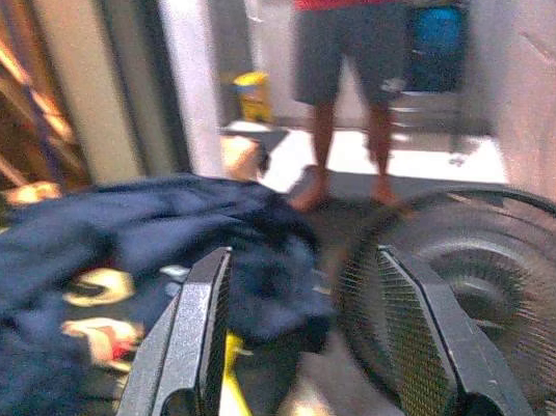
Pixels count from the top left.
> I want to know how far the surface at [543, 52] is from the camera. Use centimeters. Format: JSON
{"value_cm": 103.3}
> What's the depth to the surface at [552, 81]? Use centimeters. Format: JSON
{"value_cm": 95.3}
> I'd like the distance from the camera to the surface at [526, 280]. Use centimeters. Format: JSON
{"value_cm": 47.2}
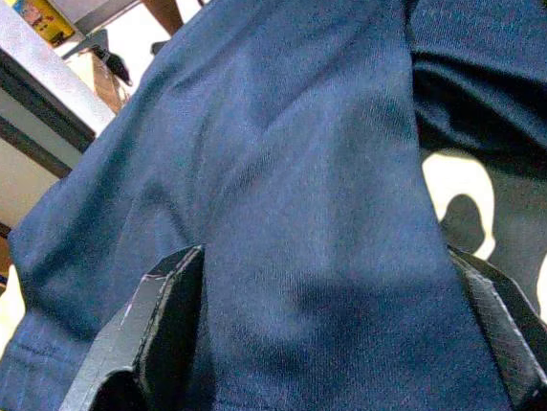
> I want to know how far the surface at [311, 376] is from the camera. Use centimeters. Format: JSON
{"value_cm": 7.7}
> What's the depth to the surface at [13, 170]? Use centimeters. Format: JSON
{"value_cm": 74.7}
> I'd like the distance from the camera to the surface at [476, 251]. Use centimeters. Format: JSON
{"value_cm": 10.5}
